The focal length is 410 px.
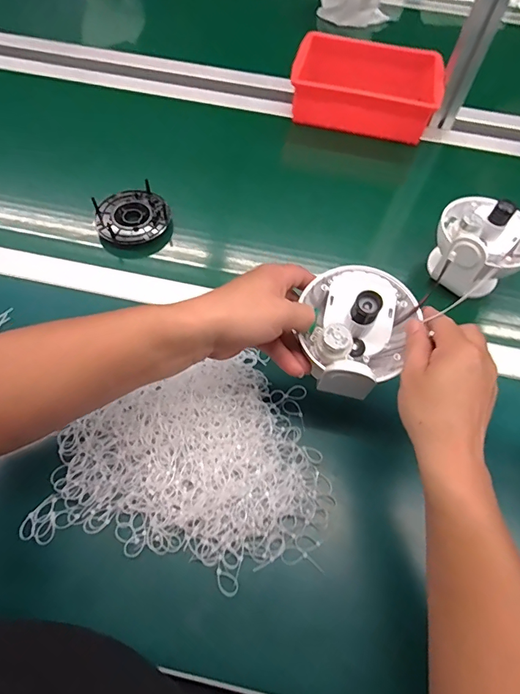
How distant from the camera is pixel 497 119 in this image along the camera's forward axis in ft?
2.515

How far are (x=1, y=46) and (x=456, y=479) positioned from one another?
1.112 metres

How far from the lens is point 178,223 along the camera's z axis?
96.3cm

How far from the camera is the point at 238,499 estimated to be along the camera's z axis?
39.2 centimetres

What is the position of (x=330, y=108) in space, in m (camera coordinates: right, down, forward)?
(0.117, -0.399, 0.693)

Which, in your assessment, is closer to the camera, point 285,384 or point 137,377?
point 137,377

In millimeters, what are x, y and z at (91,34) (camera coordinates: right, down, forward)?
(-439, -814, 1079)

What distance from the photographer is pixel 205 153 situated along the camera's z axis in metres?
0.862

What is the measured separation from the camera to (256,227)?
963 millimetres

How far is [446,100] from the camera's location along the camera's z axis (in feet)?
2.268

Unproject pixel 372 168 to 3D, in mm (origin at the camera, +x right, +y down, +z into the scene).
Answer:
(222, -351, 815)

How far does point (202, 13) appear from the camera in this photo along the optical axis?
1.085 meters

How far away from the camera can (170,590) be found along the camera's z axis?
1.218ft

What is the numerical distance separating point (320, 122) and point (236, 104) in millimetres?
173

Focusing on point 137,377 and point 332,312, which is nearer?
point 137,377

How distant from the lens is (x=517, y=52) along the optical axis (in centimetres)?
111.7

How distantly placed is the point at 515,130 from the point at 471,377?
2.206ft

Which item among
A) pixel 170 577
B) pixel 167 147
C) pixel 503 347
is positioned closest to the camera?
pixel 170 577

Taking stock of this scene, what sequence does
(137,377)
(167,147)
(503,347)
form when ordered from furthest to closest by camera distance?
(167,147), (503,347), (137,377)

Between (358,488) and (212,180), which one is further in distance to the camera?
(212,180)

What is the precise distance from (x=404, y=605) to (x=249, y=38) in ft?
4.336

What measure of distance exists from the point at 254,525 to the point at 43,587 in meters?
0.194

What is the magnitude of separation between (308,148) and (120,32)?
0.709 metres
